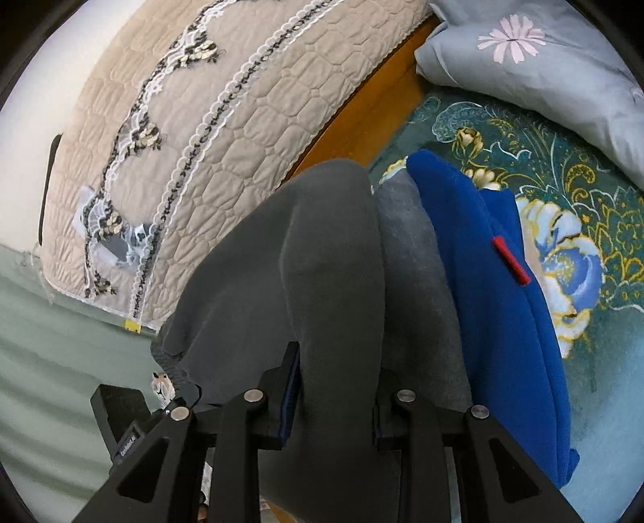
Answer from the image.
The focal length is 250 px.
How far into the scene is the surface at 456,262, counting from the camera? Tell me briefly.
Roughly 4.6 inches from the viewpoint.
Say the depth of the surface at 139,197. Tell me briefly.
That's 12.0 inches.
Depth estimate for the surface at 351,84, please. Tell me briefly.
Looks like 12.9 inches.
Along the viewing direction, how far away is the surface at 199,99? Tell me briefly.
I'd say 10.2 inches.
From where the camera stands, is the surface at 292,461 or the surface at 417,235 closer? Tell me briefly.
Should be the surface at 292,461.
